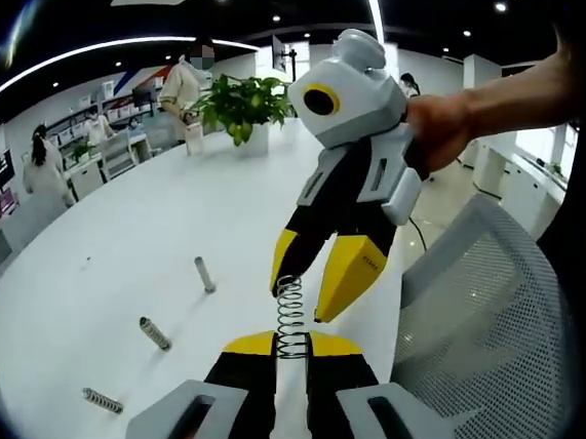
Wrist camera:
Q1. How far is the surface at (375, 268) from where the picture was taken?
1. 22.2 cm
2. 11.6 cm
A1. 2

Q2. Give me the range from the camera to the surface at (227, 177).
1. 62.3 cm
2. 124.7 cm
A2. 1

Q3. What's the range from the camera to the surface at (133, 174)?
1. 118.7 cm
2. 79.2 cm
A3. 2

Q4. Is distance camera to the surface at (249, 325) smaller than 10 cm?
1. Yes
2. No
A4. 2

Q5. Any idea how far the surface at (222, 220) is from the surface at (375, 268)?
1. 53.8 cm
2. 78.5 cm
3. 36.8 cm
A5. 3

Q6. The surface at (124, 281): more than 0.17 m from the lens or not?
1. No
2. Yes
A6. 2

